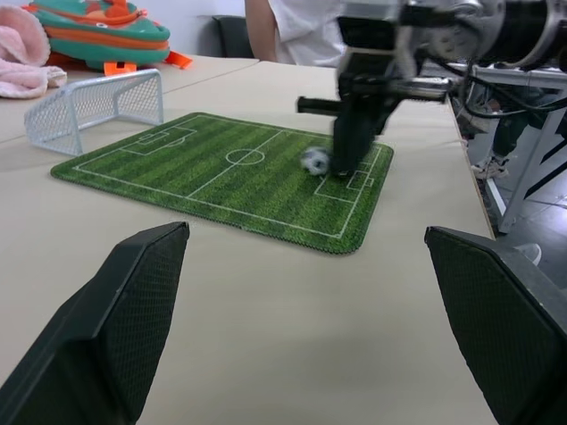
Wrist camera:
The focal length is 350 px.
### What's the distance from my viewpoint to the spot at column 274, row 135 in inches? Number only.
14.1

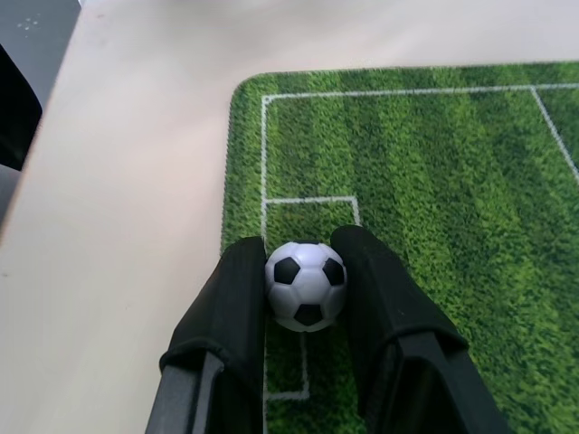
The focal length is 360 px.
### What's the distance from my viewpoint to the tiny soccer ball at column 306, row 284 in inches? Number only.
3.0

